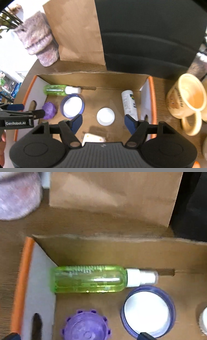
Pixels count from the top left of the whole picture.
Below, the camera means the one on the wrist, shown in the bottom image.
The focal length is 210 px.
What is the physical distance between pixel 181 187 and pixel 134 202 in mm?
82

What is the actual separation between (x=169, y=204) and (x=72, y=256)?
0.594 feet

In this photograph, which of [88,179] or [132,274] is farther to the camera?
[88,179]

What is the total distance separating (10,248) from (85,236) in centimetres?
13.4

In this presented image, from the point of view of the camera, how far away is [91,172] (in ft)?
0.977

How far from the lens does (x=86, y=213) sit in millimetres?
340

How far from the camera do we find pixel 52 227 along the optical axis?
1.045ft

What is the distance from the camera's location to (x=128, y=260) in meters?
0.258

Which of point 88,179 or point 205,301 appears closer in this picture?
point 205,301

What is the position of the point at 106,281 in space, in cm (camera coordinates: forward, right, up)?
(24.1, 0.4, -3.0)

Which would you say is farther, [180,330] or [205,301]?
[205,301]

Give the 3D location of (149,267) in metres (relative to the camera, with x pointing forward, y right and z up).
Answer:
(0.276, 0.063, -0.015)

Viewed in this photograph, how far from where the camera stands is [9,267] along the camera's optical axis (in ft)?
0.881

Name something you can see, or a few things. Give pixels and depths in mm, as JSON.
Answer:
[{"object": "purple lid", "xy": [85, 335], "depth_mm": 206}, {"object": "open jar", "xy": [146, 312], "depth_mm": 241}, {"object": "cardboard box", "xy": [135, 250], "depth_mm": 246}, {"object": "green spray bottle", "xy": [89, 279], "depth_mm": 239}]

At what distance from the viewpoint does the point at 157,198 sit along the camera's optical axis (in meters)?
0.308

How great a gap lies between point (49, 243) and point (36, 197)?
0.142 m

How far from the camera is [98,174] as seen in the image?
295 millimetres

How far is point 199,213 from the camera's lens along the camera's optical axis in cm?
29.3
